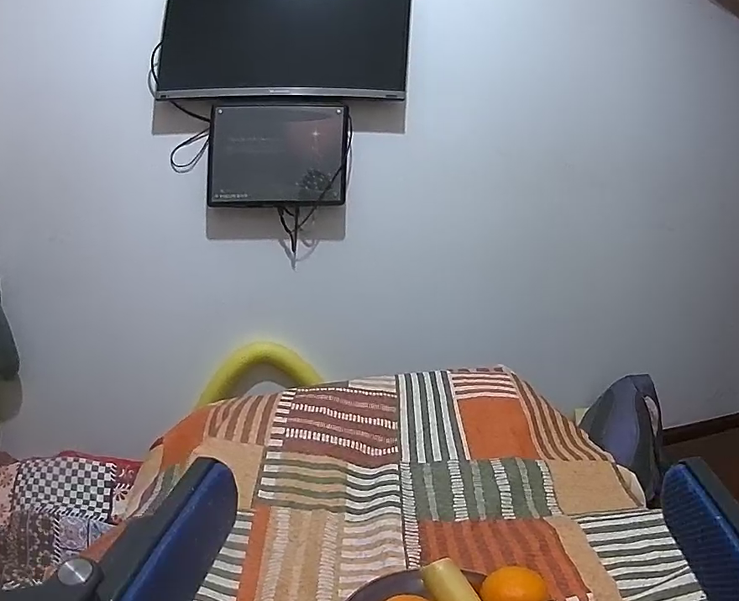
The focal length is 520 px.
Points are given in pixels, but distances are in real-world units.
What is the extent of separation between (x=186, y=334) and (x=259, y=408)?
825 millimetres

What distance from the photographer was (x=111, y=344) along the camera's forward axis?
1.49 meters

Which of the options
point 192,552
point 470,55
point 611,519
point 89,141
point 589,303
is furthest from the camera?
point 589,303

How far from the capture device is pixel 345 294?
62.06 inches

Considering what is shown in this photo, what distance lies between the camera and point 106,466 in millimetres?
906

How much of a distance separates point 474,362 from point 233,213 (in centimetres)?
90.9

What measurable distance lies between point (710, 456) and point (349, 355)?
159.4 cm

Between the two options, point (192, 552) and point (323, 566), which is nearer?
point (192, 552)

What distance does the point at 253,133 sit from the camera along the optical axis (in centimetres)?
136.6

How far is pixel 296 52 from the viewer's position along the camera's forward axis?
1.35 meters

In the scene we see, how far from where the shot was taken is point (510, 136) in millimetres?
1559

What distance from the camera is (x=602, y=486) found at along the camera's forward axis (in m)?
0.68

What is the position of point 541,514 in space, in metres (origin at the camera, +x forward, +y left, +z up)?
(0.630, -0.226, -0.291)

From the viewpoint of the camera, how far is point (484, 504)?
0.65 meters

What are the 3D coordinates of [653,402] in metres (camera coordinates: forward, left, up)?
(1.540, -0.956, -0.347)

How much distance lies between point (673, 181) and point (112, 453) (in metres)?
2.24

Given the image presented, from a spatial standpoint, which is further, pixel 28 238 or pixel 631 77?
pixel 631 77

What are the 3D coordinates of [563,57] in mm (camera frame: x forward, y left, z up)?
(1528, -628, 835)

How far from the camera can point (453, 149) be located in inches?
60.68

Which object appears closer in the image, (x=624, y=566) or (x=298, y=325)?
(x=624, y=566)

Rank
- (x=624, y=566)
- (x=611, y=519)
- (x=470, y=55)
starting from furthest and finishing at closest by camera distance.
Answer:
(x=470, y=55) → (x=611, y=519) → (x=624, y=566)

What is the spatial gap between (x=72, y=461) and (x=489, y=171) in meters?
1.40

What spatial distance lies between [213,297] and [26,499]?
839 mm
